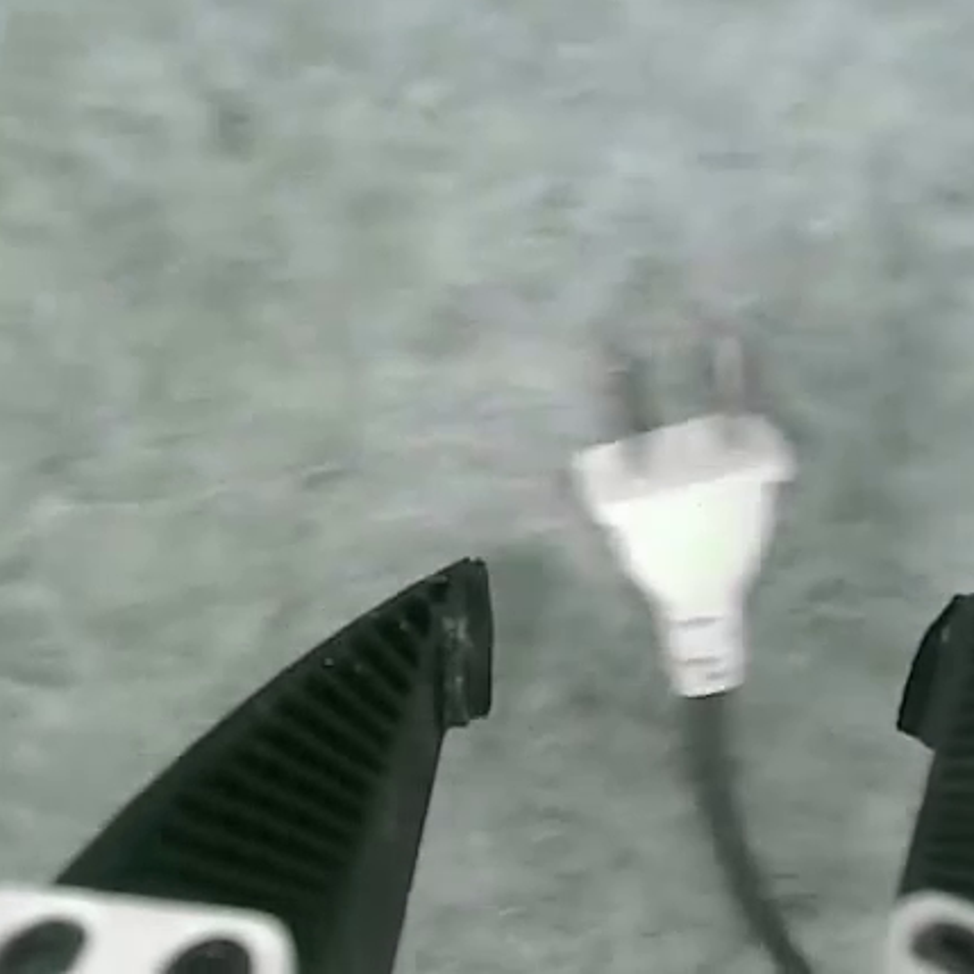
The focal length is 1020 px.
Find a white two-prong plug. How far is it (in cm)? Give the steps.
Position in the image: (682, 496)
Edge pixels: (617, 557), (793, 472)
Size in pixels = √((793 - 617)² + (557 - 472)²) = 195 px
Actual size ≈ 2.6 cm
Depth = focal length · actual size / size in pixels = 1020 · 2.6 / 195 = 13.6 cm
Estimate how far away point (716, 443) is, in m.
0.133
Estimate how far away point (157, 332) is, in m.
0.123
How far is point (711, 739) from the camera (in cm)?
15.7
